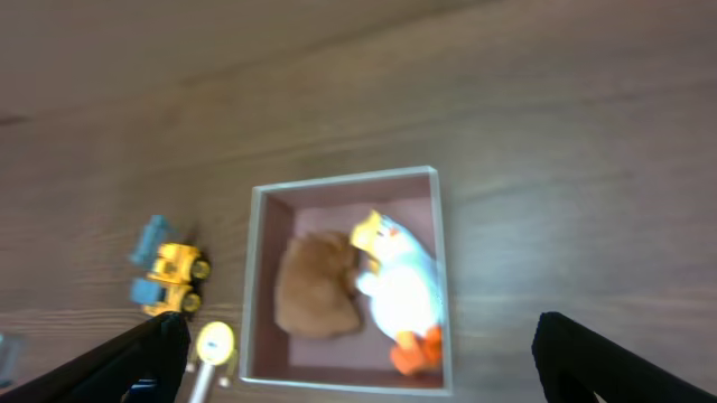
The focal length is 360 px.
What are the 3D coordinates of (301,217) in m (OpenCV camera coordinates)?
(-0.068, 0.023, 0.467)

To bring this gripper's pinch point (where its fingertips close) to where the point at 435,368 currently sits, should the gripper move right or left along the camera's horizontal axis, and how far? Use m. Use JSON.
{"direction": "right", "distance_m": 0.075}

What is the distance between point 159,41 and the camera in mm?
531

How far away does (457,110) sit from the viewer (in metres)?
0.44

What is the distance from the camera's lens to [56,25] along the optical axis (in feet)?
1.61

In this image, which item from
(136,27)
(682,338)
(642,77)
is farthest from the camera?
(136,27)

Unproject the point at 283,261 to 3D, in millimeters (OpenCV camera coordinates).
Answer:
(-73, 63, 373)

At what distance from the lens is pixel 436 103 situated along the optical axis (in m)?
0.45

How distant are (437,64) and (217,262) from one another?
0.39 meters

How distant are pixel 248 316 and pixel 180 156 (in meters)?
0.33

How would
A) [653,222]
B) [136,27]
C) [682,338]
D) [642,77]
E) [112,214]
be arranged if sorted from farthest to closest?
[112,214] > [136,27] > [642,77] > [653,222] > [682,338]

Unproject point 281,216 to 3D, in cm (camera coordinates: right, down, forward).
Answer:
(-8.8, 2.0, 43.6)

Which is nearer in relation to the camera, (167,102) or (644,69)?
(644,69)

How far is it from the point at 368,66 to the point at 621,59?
11.67 inches

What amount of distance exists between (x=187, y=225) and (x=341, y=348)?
28.7cm

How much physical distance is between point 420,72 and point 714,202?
330mm

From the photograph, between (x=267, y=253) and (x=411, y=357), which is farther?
(x=267, y=253)

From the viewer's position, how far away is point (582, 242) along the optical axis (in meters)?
0.36

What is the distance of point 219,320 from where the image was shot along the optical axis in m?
0.47

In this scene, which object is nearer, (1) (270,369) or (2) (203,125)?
(1) (270,369)

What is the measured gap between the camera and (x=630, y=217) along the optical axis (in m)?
0.35

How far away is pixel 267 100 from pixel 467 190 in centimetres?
32.2

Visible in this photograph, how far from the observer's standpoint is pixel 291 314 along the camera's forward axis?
1.170ft

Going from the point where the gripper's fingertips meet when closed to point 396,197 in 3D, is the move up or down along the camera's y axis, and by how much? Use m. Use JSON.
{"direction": "up", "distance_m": 0.038}

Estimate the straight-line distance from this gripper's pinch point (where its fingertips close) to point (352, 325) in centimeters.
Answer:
29.4

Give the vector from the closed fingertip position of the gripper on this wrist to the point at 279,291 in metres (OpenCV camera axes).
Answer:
(-0.076, 0.057, 0.269)

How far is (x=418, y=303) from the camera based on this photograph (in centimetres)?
33.1
